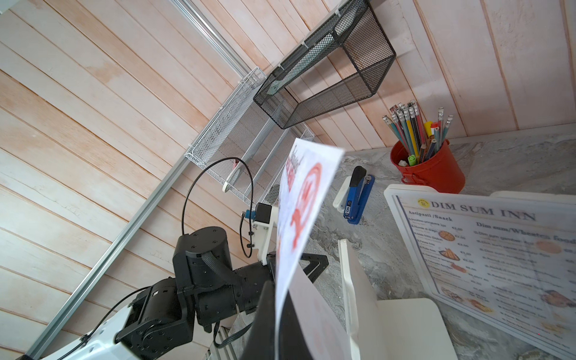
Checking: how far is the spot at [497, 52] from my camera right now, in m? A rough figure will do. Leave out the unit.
0.35
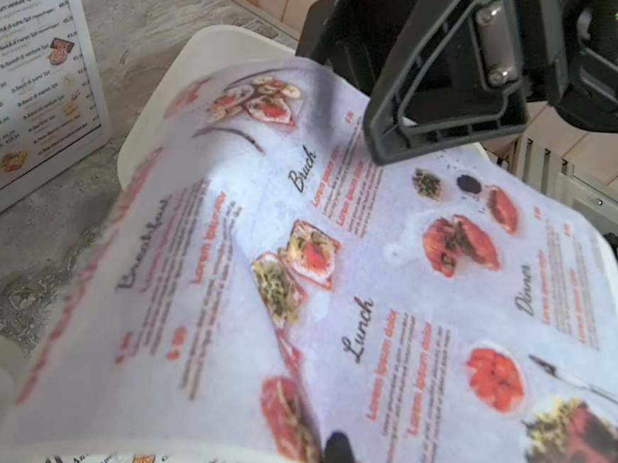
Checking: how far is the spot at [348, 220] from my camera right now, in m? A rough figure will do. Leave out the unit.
0.14
